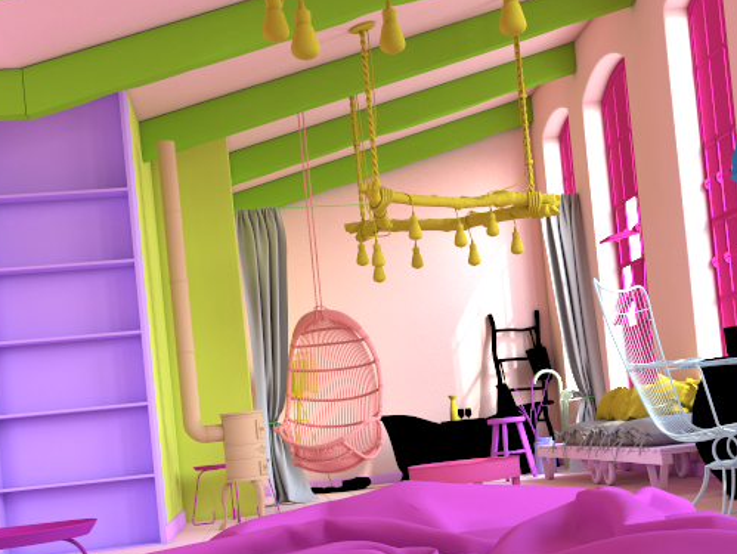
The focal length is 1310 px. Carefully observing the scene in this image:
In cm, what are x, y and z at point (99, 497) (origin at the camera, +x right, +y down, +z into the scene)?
(-177, 147, 887)

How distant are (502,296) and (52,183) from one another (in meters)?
6.58

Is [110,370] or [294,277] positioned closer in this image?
[110,370]

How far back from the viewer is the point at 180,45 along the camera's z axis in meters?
8.22

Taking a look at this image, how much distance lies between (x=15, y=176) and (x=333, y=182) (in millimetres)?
5653

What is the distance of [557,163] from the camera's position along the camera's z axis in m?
14.3

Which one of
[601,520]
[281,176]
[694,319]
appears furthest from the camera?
[281,176]

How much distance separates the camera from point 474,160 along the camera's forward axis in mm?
14723

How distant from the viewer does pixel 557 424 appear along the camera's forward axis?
14443mm

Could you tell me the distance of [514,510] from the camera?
2749 mm

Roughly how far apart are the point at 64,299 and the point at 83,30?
1.97m

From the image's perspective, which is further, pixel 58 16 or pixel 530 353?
pixel 530 353

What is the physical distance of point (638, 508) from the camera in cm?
183

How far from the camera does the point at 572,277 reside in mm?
12658

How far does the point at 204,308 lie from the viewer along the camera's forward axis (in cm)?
1103

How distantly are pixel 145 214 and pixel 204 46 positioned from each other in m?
2.02

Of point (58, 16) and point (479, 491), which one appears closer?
point (479, 491)

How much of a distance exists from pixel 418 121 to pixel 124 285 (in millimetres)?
4287

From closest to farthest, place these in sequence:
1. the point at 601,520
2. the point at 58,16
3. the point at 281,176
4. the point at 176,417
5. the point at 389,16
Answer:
the point at 601,520 < the point at 389,16 < the point at 58,16 < the point at 176,417 < the point at 281,176

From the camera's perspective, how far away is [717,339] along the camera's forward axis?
9.74 meters

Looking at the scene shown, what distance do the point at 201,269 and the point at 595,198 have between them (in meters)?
3.86

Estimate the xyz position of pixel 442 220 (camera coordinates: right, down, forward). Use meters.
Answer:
(0.60, -0.45, 10.67)

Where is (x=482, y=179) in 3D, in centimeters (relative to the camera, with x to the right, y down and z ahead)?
(128, -109, 1471)
